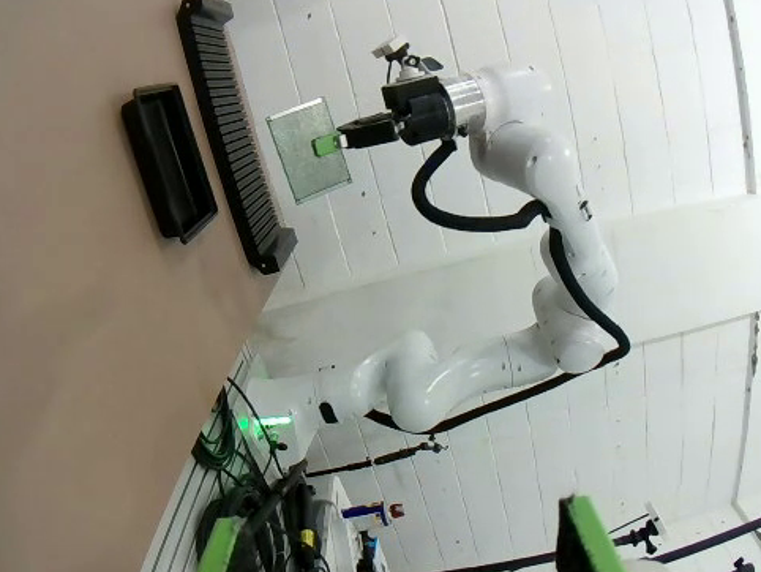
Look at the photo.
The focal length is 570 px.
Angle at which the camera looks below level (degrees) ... 6 degrees
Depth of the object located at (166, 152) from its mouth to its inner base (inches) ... 0.9 inches
